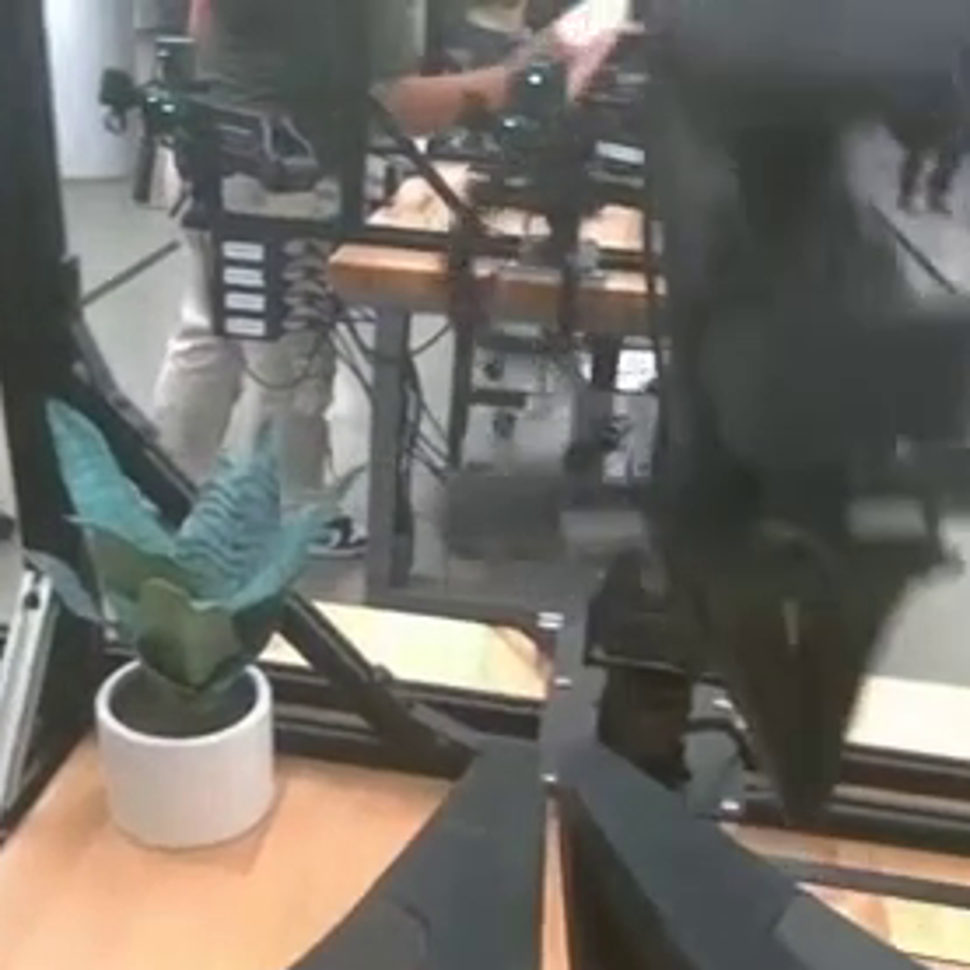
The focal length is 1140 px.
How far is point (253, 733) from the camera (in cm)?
64.3
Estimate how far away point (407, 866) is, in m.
0.08
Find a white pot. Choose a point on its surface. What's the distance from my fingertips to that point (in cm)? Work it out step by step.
Where the fingertips would meet: pixel (557, 818), depth ≈ 10.9 cm
White pot: pixel (187, 786), depth ≈ 62.9 cm
Forward = object depth - fingertip depth = 62.9 - 10.9 = 52.0 cm
Right of the fingertips ≈ -15.4 cm
Down from the fingertips ≈ 7.1 cm
Straight-line distance = √(forward² + right² + down²) = √(52.0² + (-15.4)² + 7.1²) = 54.7 cm
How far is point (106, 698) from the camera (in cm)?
64.9
